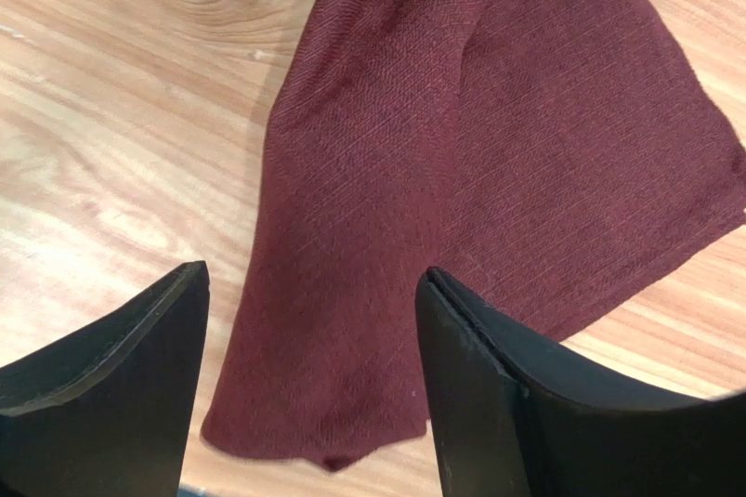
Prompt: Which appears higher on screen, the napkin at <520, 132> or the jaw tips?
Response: the napkin at <520, 132>

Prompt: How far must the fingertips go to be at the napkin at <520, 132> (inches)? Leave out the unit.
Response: 4.5

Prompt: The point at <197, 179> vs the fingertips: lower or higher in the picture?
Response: higher

